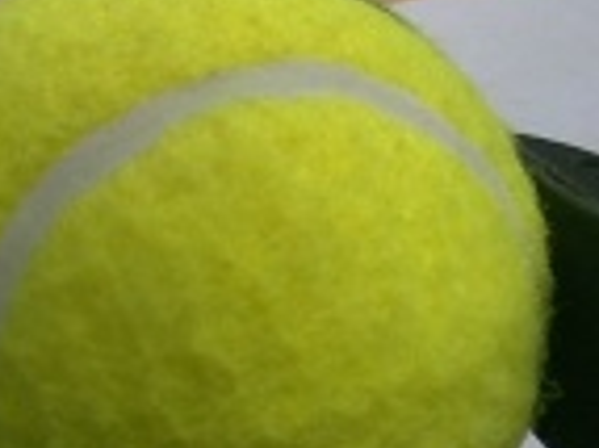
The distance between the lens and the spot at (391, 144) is 7.2 centimeters.
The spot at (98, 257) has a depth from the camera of 6.3 centimeters.
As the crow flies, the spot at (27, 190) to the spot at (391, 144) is 2.8 centimeters.
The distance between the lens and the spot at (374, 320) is 6.7 centimeters.
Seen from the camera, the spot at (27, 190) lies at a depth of 6.5 centimeters.
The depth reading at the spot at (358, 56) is 7.6 centimeters.
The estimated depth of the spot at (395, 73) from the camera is 7.7 centimeters.
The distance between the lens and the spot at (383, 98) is 7.4 centimeters.
